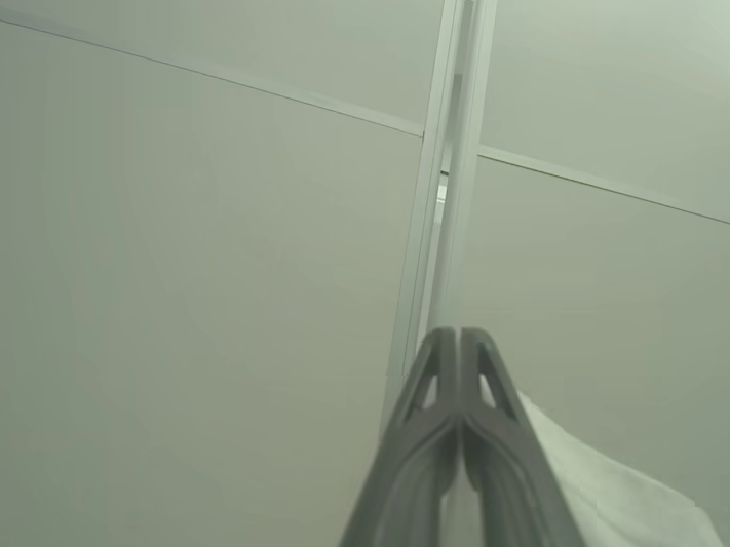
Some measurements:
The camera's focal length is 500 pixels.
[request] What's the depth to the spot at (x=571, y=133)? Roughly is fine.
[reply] 66 cm
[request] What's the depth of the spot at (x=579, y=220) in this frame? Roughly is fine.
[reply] 64 cm
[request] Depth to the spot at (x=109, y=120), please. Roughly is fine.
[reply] 61 cm
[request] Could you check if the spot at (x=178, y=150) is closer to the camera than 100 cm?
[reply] yes
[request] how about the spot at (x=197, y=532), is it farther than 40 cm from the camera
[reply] yes
